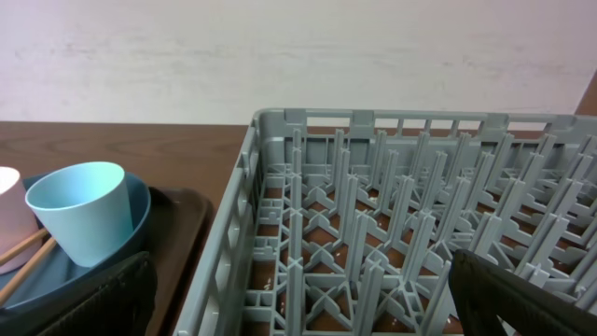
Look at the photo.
**To get the pink cup at pixel (17, 218) onto the blue plate at pixel (57, 273), is the required image direction down or up?**
Down

**In the camera image, which side of the gripper is the pink cup at pixel (17, 218) on: left or right?**
Left

**Sideways direction to move the gripper away from the light blue cup at pixel (86, 231)?**
Right

**Moving right, would the gripper be retreating from the blue plate at pixel (57, 273)? Reply YES or NO.**
YES

